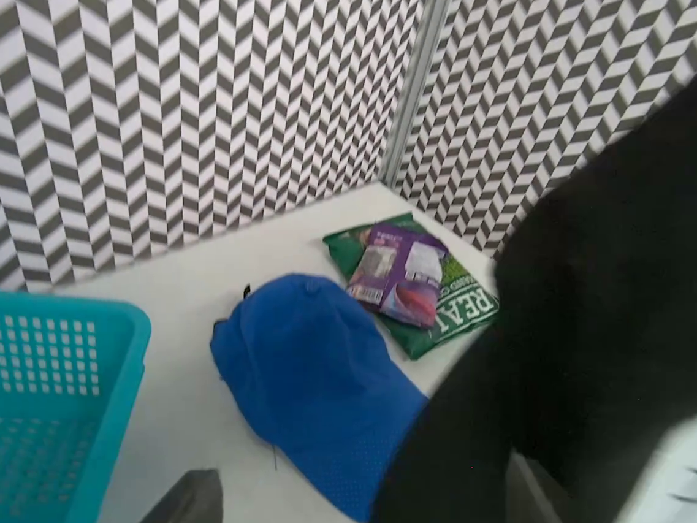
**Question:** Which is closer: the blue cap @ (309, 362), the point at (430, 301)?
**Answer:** Pretty sure it's the blue cap @ (309, 362).

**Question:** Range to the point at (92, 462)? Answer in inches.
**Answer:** 10.1 inches or so.

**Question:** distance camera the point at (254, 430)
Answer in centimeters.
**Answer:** It's 41.5 centimeters away.

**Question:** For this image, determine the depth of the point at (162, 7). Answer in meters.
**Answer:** About 0.423 meters from the camera.

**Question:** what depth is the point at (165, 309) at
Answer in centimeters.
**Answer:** 50.7 centimeters from the camera.

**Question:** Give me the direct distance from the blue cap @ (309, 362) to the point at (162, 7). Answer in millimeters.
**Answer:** roughly 389 millimeters

